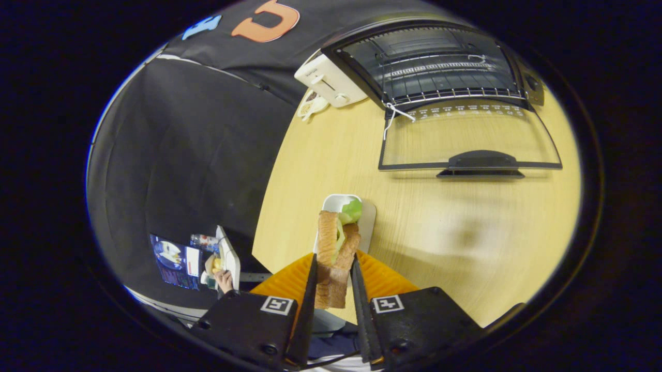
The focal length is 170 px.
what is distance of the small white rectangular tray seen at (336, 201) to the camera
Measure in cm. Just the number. 30.1
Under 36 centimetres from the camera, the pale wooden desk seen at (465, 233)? yep
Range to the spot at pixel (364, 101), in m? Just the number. 0.365
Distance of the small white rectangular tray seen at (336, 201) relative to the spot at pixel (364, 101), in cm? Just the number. 29.8
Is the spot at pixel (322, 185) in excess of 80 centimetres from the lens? nope
